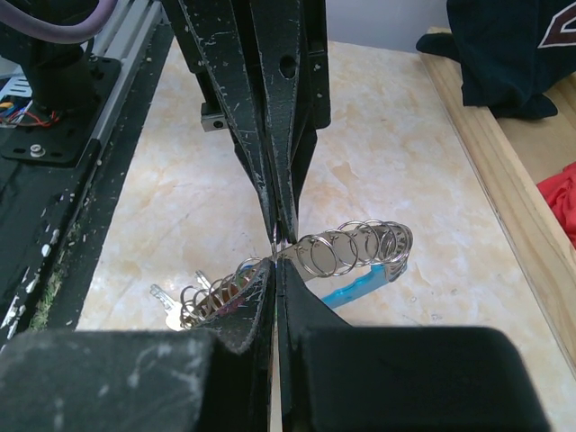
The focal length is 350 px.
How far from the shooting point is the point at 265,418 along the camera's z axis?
6.9 cm

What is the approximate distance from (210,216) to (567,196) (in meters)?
0.382

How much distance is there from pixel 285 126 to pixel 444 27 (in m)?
0.665

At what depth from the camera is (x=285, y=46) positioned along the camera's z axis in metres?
0.148

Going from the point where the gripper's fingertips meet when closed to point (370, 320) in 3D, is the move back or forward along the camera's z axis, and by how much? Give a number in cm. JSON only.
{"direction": "forward", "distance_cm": 16.7}

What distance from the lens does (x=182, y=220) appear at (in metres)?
0.350

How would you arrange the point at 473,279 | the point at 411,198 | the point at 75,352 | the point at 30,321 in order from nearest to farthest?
the point at 75,352, the point at 30,321, the point at 473,279, the point at 411,198

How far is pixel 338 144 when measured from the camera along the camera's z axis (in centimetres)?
45.6

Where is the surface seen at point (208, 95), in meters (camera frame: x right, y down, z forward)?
(-0.047, -0.072, 0.206)

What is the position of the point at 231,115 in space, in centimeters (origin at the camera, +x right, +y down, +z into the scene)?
(-2.5, -4.7, 15.9)

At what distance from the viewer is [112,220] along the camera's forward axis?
338 mm

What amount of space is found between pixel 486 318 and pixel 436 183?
0.175 meters

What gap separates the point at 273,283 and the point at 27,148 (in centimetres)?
36.9

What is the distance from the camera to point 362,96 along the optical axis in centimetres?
53.1

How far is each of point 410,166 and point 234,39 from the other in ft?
1.162

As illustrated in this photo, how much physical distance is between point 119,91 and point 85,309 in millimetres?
293

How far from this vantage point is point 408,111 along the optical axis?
0.528 metres

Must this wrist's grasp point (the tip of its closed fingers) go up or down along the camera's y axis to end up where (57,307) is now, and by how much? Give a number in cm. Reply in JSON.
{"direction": "down", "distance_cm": 5.5}

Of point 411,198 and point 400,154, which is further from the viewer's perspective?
point 400,154

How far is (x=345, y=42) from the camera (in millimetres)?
682

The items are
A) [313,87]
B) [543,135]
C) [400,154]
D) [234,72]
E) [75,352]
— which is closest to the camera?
[75,352]

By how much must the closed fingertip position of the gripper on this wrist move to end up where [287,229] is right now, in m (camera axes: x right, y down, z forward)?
(0.004, -0.015, 0.018)

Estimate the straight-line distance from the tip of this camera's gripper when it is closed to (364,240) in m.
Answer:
0.047

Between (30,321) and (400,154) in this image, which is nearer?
(30,321)

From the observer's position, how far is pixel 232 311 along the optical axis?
0.089 metres

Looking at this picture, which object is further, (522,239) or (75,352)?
(522,239)

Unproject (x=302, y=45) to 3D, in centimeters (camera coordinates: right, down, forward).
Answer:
(0.7, -7.8, 15.7)
